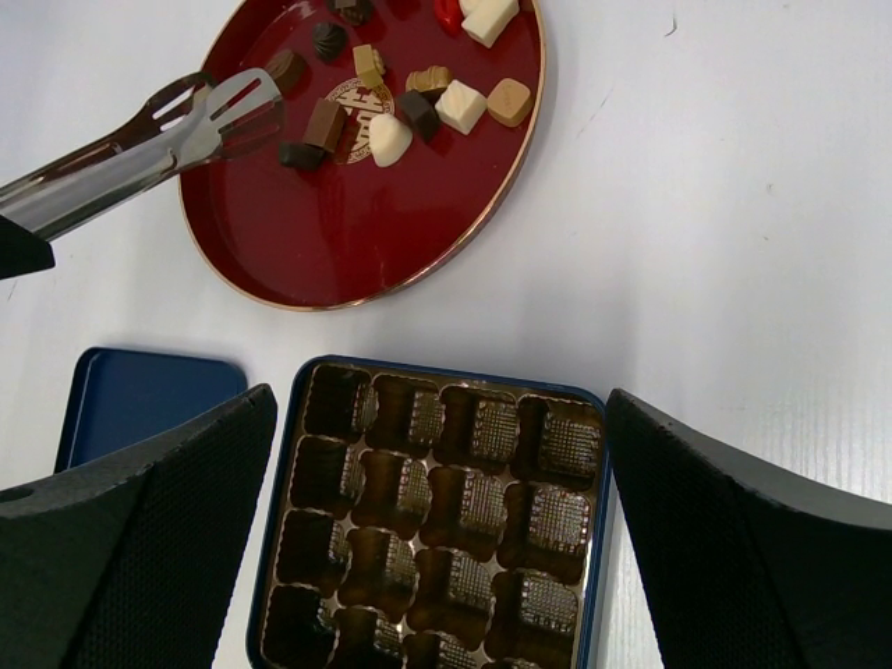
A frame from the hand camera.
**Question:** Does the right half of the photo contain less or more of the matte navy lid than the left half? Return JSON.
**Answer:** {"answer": "less"}

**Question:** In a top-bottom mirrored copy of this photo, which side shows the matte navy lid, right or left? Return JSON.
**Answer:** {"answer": "left"}

